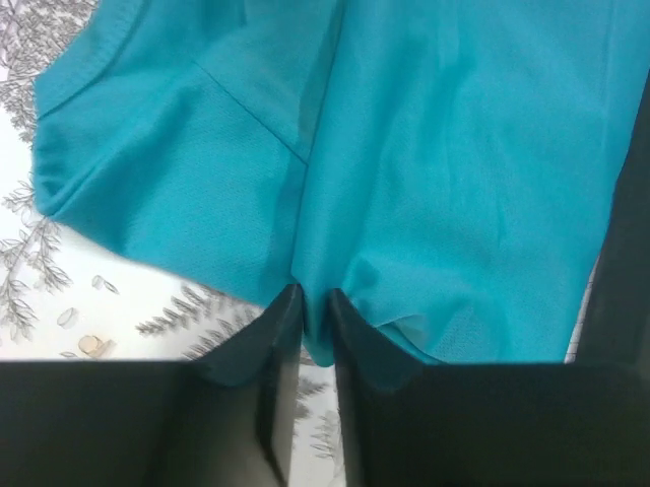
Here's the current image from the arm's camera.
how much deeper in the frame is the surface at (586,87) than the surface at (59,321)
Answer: Approximately 3.0 centimeters.
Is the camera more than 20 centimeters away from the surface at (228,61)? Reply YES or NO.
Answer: NO.
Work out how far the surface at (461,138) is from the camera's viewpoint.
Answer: 17.5 centimeters, roughly.
